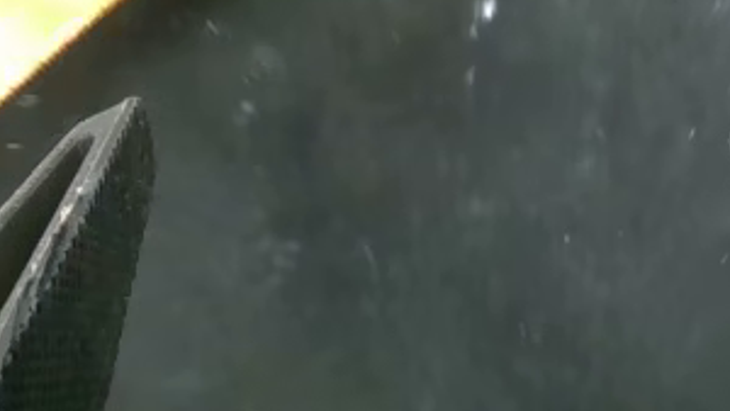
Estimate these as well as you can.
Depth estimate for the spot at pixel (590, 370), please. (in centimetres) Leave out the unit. 27.1
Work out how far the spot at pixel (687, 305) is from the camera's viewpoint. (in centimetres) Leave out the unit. 27.4
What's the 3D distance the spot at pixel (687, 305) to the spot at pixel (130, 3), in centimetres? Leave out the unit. 22.8
